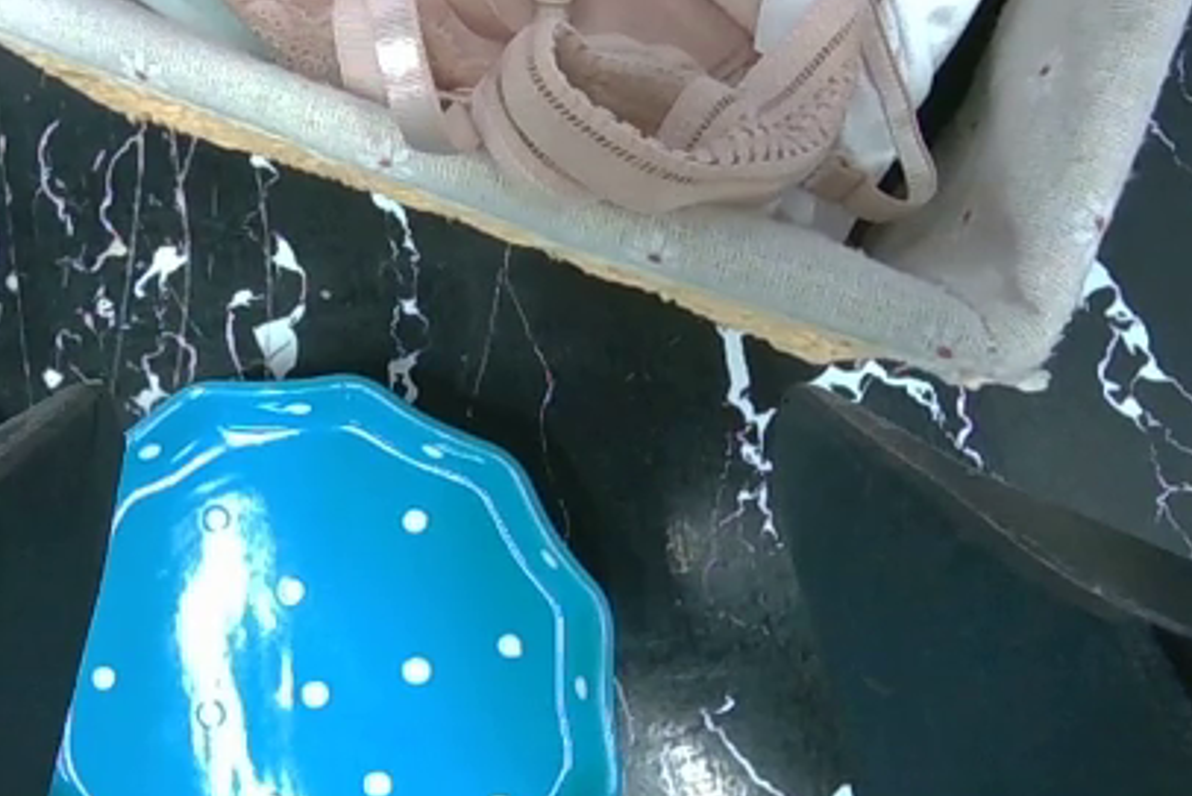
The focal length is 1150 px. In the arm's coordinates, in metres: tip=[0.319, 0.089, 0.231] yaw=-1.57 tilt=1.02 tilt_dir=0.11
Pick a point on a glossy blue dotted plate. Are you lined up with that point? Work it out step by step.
Glossy blue dotted plate: at (339, 744)
Going straight down, the gripper lands at: (573, 419)
Gap right in the image ≈ -0.074 m
Gap up in the image ≈ -0.100 m
Image right, in the arm's axes = (cos(yaw), sin(yaw)) = (cos(-1.57), sin(-1.57)) = (0.001, -1.000)
Image up, in the arm's axes = (-sin(yaw), cos(yaw)) = (1.000, 0.001)
Move = gap right × image right + gap up × image up = -0.074 × (0.001, -1.000) + (-0.100) × (1.000, 0.001) = (-0.100, 0.074) m
New position = tip + move = (0.319, 0.089) + (-0.100, 0.074) = (0.219, 0.163) m
Distance to move = √((-0.100)² + 0.074²) = 0.124 m
Lined up (within 0.02 m)? 0.124 ≥ 0.02, so no
